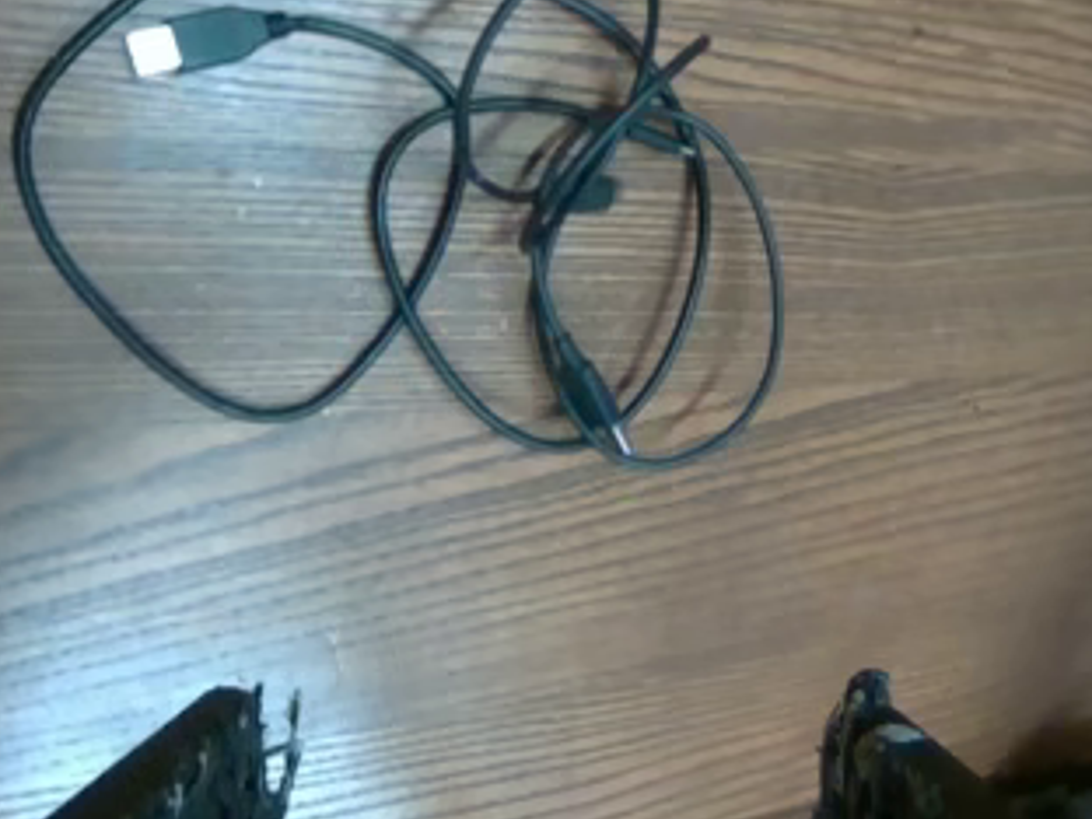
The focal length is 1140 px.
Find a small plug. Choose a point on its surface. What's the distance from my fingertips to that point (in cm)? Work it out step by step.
Where the fingertips would meet: at (552, 754), depth ≈ 9.5 cm
Small plug: at (215, 36), depth ≈ 33.8 cm
Ahead = object depth - fingertip depth = 33.8 - 9.5 = 24.3 cm
Right of the fingertips ≈ -10.3 cm
Down from the fingertips ≈ -12.8 cm
Straight-line distance = sqrt(ahead^2 + right^2 + down^2) = sqrt(24.3^2 + (-10.3)^2 + (-12.8)^2) = 29.3 cm
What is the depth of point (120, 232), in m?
0.350
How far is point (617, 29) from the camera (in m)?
0.393
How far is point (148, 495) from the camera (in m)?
0.370
